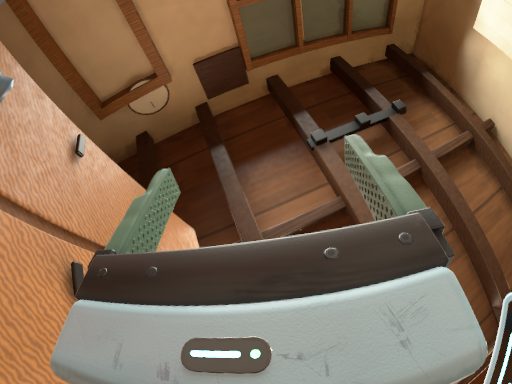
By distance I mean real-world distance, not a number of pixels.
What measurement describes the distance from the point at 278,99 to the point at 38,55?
8.315 ft

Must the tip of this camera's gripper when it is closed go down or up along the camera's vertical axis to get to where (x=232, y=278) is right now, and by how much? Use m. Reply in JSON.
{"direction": "down", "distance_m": 0.038}

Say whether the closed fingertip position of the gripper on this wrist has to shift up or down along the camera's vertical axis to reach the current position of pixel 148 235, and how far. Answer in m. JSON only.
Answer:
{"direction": "down", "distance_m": 0.039}

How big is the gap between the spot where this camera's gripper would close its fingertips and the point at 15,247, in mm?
596

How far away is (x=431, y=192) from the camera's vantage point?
2.015m

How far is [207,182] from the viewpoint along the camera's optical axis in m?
2.498

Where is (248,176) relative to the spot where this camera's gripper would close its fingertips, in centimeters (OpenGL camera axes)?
(-7.5, 13.7, -229.2)

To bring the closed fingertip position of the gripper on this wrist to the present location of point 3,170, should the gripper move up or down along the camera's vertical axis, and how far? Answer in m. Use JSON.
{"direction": "up", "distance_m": 0.036}

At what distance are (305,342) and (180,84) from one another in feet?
8.911

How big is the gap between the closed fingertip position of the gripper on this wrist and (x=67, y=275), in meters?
0.655

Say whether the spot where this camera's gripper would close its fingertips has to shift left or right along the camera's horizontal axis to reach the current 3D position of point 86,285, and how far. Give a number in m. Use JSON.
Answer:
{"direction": "left", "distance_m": 0.056}

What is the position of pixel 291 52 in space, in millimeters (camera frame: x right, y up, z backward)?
(384, 1508, -2358)

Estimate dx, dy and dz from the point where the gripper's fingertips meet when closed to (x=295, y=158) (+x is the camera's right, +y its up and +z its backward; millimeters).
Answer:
(397, 320, -2291)

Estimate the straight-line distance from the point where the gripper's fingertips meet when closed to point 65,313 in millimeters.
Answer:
628

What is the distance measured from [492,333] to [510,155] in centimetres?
219.8

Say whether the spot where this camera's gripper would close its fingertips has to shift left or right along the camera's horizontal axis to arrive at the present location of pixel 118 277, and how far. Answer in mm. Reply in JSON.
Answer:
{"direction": "left", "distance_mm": 43}

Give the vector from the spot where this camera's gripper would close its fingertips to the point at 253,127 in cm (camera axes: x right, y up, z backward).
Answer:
(-2.9, 71.0, -256.6)

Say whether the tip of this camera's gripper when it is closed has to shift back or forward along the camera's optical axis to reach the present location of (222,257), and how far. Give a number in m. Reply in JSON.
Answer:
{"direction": "back", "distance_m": 0.087}

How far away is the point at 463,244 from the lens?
5.434ft

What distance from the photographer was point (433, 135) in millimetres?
2280
